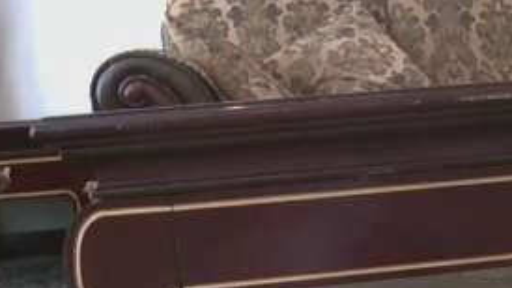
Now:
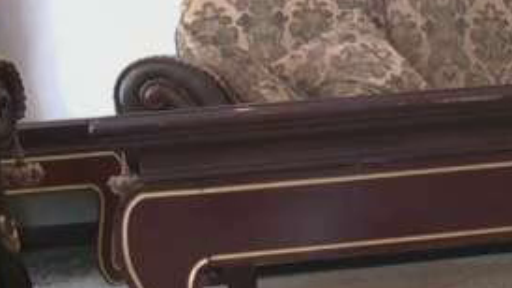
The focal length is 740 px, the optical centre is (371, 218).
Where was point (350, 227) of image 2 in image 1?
[352, 251]
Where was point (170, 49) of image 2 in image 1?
[155, 43]
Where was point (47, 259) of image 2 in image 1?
[22, 268]
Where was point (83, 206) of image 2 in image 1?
[62, 211]
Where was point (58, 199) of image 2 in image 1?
[36, 204]
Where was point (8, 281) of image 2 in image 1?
out of view
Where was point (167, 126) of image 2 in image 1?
[126, 129]
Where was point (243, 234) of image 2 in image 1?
[222, 260]
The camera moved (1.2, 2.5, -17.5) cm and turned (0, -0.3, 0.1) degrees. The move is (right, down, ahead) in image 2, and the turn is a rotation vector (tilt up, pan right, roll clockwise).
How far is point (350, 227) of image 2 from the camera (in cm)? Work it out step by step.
In image 1: (352, 251)
Lens distortion: small
Without the rotation = (352, 251) rotated by (0, 0.3, -0.1) degrees = (356, 251)
Shift in y = 251 - 227 = 24 px
Pixels from centre = 251 - 218 = 33 px
Depth = (focal length * move down - pixels from centre * move ahead) / shift = (740 * 2.5 - 33 * (-17.5)) / 24 = (1850 - (-577.5)) / 24 = 2427.5 / 24 = 101.1 cm
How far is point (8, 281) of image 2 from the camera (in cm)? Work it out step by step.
In image 1: out of view, so can't triangulate
Depth by eye ≈ 159.7 cm
